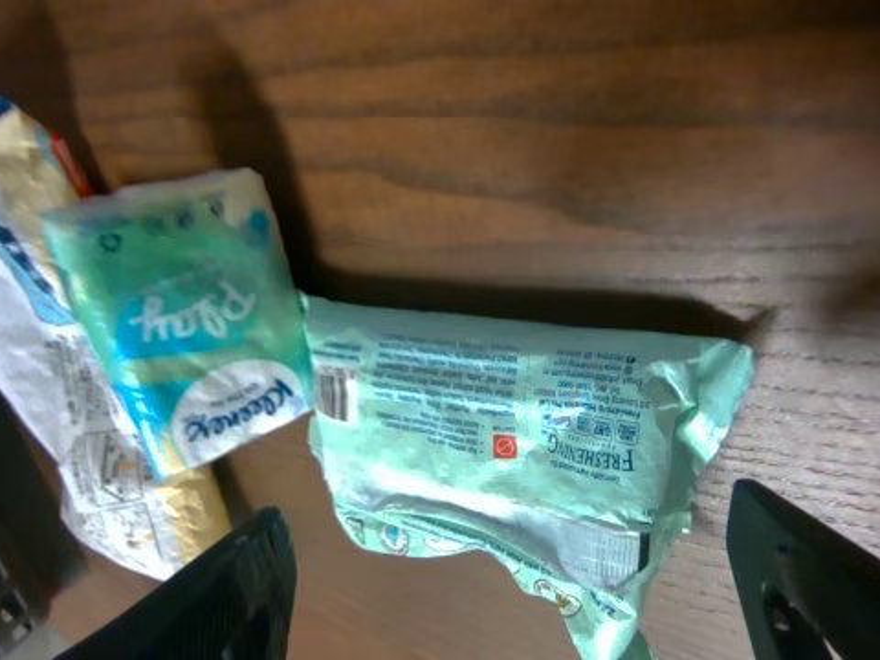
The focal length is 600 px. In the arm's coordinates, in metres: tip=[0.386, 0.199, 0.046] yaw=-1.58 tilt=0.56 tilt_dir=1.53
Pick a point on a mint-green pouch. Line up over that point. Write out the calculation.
Mint-green pouch: at (517, 439)
Spot straight below the gripper: (573, 452)
Gap right in the picture ≈ -0.014 m
Gap up in the picture ≈ -0.003 m
Picture right, in the arm's axes = (cos(yaw), sin(yaw)) = (cos(-1.58), sin(-1.58)) = (-0.009, -1.000)
Picture up, in the arm's axes = (-sin(yaw), cos(yaw)) = (1.000, -0.009)
Move = gap right × picture right + gap up × picture up = -0.014 × (-0.009, -1.000) + (-0.003) × (1.000, -0.009) = (-0.003, 0.014) m
New position = tip + move = (0.386, 0.199) + (-0.003, 0.014) = (0.383, 0.213) m
Distance to move = √((-0.003)² + 0.014²) = 0.014 m
Lined up before moving (within 0.02 m)? 0.014 < 0.02, so yes
